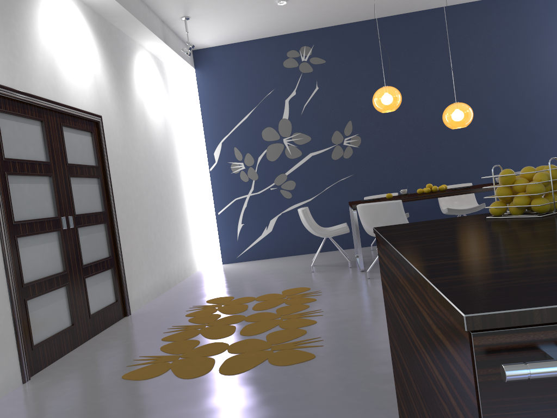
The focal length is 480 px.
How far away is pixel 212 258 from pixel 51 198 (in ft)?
14.6

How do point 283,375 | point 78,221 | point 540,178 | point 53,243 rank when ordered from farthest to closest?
point 78,221 > point 53,243 > point 283,375 > point 540,178

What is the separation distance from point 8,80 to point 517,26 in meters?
6.92

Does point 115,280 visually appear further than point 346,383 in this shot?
Yes

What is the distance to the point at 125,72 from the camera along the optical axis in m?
5.71

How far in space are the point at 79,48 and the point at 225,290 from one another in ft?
9.72

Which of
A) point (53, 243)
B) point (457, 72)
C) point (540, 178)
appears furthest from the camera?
point (457, 72)

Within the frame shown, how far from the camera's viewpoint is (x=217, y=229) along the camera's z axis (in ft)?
26.8

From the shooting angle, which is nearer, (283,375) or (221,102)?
(283,375)

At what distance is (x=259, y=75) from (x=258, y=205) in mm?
2072

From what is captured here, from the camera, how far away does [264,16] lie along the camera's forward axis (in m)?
6.74

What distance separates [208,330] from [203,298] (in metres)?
1.38

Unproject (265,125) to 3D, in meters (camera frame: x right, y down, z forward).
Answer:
(-0.20, -1.33, 7.71)

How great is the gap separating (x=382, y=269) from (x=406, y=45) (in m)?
6.48

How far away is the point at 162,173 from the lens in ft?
21.3

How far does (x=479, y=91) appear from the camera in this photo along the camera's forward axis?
24.1ft

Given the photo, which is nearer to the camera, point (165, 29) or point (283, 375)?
point (283, 375)

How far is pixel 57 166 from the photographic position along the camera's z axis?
4032 millimetres

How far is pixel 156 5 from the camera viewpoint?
5.89 metres

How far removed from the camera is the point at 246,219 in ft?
25.6

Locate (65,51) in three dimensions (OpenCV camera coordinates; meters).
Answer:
(-1.93, -1.42, 4.36)

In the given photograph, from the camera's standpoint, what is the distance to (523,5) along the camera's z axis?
23.7ft

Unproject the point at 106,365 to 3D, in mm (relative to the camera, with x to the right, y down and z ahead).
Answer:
(-1205, 1098, 3388)
